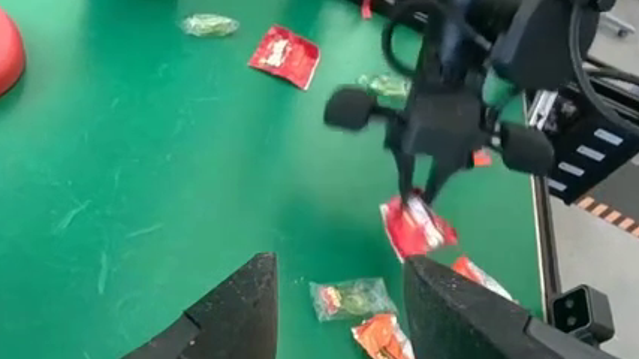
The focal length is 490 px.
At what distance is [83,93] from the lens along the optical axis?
0.459m

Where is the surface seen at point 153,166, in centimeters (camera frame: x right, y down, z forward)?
(-15.2, -1.2, 43.7)

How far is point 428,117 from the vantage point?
1.172 ft

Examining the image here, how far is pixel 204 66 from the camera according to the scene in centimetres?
53.8

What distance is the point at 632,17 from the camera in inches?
128.51

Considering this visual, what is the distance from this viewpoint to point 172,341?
0.065 metres

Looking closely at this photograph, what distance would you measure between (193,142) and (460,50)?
10.09 inches

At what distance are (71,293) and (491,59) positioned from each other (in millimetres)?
334

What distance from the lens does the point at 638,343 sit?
5.441 feet

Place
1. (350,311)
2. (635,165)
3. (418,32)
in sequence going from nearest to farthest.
(350,311), (418,32), (635,165)

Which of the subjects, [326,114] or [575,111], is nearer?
[326,114]

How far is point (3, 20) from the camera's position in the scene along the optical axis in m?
0.443

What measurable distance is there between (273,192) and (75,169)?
0.176 m

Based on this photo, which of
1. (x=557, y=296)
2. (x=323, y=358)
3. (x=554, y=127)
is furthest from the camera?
(x=554, y=127)

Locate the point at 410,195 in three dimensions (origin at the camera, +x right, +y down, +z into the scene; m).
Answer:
(0.082, 0.014, 0.442)

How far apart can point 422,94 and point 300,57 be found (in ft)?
0.830

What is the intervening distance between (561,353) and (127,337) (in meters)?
0.338

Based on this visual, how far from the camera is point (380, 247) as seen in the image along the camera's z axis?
0.467 meters

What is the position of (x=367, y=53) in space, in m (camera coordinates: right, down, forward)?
(0.063, -0.170, 0.658)

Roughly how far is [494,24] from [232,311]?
0.991 feet

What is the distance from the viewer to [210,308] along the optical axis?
0.075 metres

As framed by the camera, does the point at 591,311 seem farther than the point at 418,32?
No

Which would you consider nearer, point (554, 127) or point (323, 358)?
point (323, 358)
